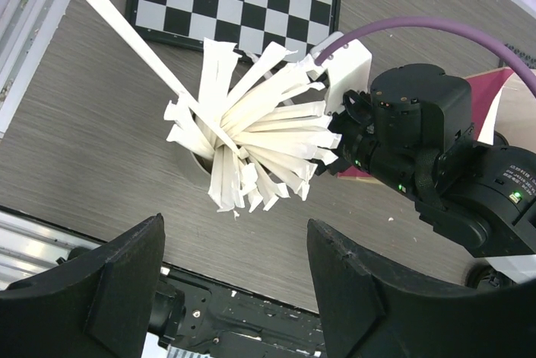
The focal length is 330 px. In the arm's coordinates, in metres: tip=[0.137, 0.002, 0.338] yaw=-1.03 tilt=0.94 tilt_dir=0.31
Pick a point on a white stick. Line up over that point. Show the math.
White stick: pixel (138, 46)
Where the gripper would land: (170, 204)
Gap right in the picture ≈ -0.044 m
Gap up in the picture ≈ 0.122 m
Picture right, in the arm's axes = (cos(yaw), sin(yaw)) = (cos(-1.03), sin(-1.03)) = (0.515, -0.857)
Picture up, in the arm's axes = (-sin(yaw), cos(yaw)) = (0.857, 0.515)
Move = gap right * picture right + gap up * picture up = -0.044 * (0.515, -0.857) + 0.122 * (0.857, 0.515) = (0.082, 0.101) m
Target = tip + move = (0.137, 0.002) + (0.082, 0.101) = (0.219, 0.103) m
Distance to move = sqrt(0.082^2 + 0.101^2) = 0.130 m
Lined up to begin with (within 0.02 m)? 0.130 >= 0.02, so no
